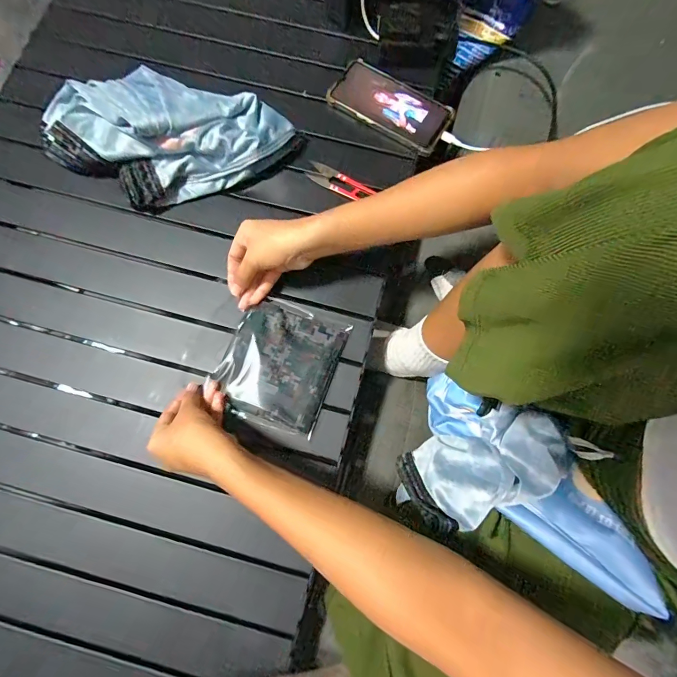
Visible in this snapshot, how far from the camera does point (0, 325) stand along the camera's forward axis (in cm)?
44.0

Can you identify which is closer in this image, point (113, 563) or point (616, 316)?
point (616, 316)

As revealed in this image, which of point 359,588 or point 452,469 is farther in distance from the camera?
point 452,469

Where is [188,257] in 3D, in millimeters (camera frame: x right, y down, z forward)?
(-192, -104, 465)

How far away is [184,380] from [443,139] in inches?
18.21

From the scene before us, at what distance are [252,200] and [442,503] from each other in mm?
430

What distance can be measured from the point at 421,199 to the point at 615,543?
0.367 metres

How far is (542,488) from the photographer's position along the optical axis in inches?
14.30

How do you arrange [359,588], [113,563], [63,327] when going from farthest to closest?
[63,327] → [113,563] → [359,588]

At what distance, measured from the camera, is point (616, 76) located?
59.2cm

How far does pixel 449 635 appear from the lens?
22.5cm

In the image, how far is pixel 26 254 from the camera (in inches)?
18.10

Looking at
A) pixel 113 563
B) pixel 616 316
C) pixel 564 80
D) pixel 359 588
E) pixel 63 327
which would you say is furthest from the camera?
pixel 564 80

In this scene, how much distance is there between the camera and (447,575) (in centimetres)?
24.7

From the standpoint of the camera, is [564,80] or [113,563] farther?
[564,80]

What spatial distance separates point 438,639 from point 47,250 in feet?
1.893

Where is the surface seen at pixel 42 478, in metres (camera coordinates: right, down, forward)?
(-0.327, 0.155, 0.402)

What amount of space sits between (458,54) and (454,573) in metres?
0.698

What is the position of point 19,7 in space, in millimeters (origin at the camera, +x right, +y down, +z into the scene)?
(-914, -948, 1039)

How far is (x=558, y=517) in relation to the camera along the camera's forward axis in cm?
35.3

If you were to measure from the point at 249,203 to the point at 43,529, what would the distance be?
0.440 metres

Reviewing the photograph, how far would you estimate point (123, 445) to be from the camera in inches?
16.22

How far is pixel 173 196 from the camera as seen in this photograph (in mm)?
465
